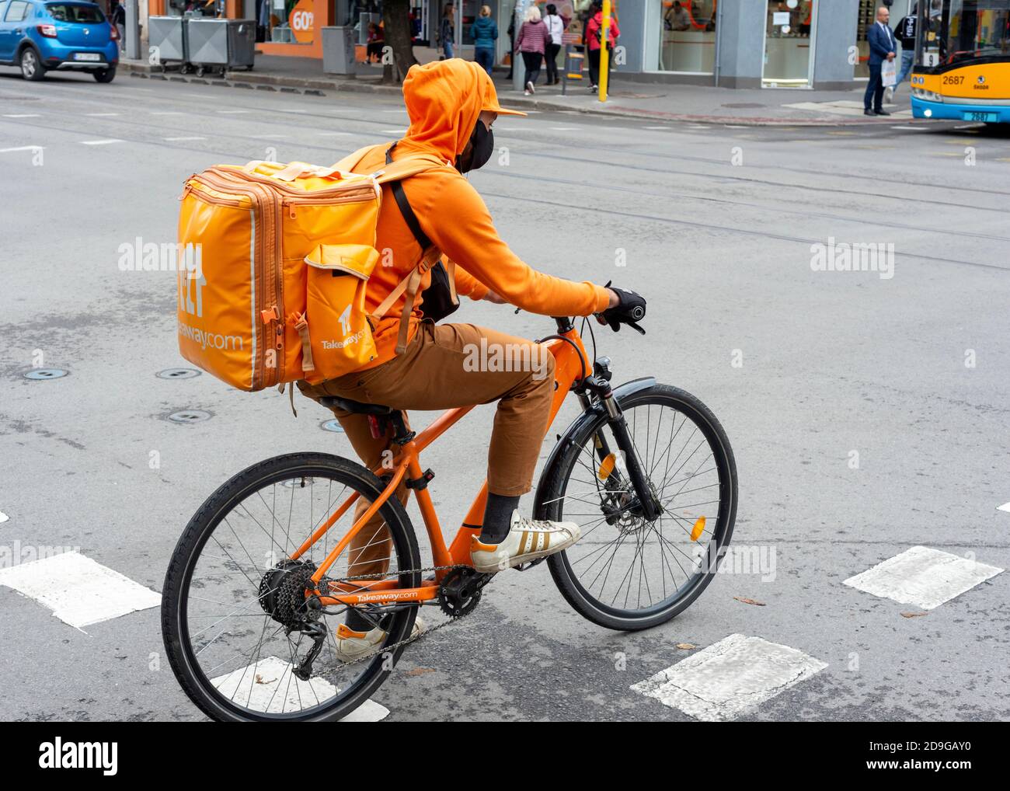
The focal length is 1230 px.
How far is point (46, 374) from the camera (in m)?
7.01
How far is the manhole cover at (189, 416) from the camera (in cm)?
635.9
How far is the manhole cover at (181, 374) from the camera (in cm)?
709.0
